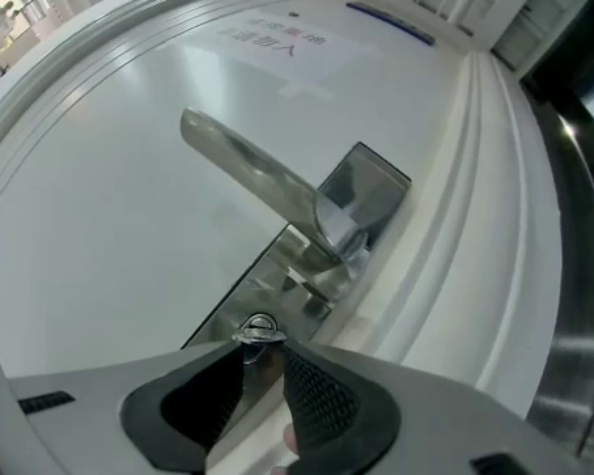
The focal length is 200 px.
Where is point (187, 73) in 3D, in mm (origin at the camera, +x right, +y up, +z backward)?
(-146, 240, -211)

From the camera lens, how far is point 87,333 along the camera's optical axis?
0.352 ft

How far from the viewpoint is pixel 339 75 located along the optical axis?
240 millimetres

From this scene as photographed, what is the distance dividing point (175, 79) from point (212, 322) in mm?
321

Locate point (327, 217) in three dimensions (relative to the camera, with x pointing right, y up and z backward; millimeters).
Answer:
(15, 10, -100)

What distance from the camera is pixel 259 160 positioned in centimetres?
10.0

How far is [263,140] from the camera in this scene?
0.187 m

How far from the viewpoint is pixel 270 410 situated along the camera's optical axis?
11.4 cm

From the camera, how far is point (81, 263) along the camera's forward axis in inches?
4.87

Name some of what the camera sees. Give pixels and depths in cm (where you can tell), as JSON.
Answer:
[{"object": "white door", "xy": [89, 186], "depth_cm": 14.6}, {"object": "key", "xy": [258, 329]}, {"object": "long metal lock plate", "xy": [368, 187], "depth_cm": 18.1}, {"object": "lever handle", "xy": [249, 177], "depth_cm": 10.2}]

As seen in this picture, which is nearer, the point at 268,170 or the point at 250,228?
the point at 268,170

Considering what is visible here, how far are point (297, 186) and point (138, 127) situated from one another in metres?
0.230

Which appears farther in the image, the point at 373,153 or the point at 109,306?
the point at 373,153

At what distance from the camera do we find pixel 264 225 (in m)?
0.161

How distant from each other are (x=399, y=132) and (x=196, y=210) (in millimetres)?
243

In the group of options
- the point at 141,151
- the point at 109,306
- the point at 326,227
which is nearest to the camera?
the point at 326,227

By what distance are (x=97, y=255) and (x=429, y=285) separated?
0.284m

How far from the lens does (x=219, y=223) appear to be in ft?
0.512
